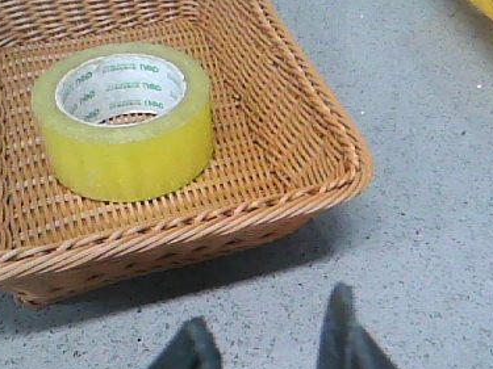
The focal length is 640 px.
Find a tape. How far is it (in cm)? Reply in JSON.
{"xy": [107, 160], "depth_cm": 38.6}
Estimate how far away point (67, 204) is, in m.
0.415
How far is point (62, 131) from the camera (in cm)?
38.1
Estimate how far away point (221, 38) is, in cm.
53.2
